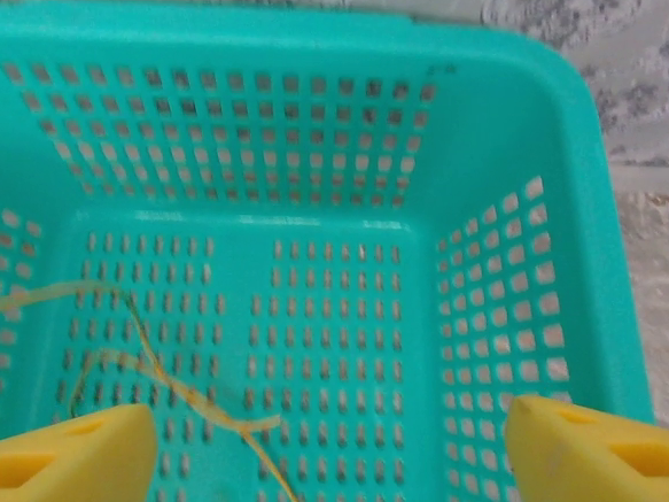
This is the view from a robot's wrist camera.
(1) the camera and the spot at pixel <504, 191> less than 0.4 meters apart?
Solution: yes
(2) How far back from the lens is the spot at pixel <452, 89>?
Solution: approx. 17 centimeters
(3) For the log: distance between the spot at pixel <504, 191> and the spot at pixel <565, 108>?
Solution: approx. 4 centimeters
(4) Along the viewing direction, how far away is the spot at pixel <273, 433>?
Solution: approx. 21 centimeters
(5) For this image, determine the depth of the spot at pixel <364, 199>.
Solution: approx. 23 centimeters
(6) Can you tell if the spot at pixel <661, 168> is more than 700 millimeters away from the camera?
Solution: no
